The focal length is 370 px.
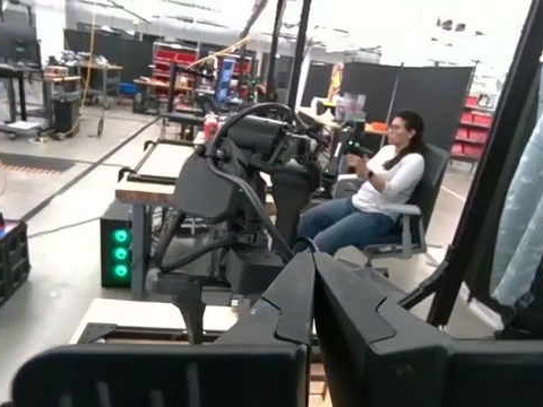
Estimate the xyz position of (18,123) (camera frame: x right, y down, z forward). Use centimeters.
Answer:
(-336.3, -106.2, 492.5)

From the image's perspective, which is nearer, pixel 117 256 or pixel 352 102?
pixel 117 256

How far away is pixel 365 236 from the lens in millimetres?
2270

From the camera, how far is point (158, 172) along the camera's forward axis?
189.2 cm

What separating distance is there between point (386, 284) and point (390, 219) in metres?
0.554

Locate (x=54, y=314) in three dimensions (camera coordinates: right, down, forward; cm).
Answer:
(-118.1, 60.9, 200.9)

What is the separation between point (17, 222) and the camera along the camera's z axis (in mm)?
2154

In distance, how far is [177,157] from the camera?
2.242 metres

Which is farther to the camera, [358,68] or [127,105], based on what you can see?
[127,105]

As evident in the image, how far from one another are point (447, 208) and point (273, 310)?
449.0cm

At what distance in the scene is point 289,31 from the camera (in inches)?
174.11

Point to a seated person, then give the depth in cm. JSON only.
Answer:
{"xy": [386, 180], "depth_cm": 225.7}

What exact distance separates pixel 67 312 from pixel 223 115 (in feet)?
4.729

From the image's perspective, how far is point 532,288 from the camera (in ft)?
2.783

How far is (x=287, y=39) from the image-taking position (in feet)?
14.730

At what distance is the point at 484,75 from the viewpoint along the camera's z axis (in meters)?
4.777

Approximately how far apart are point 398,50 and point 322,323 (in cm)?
574.4
